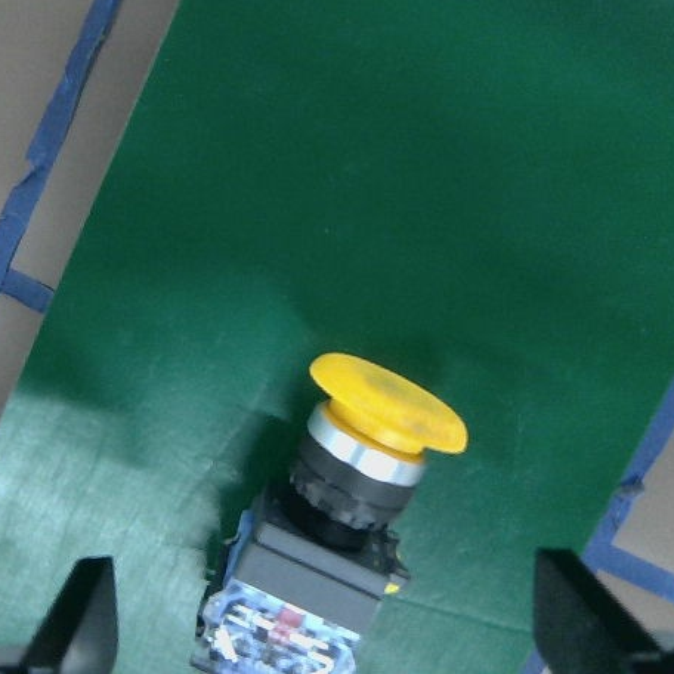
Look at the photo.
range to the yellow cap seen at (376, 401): 156 mm
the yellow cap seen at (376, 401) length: 39 mm
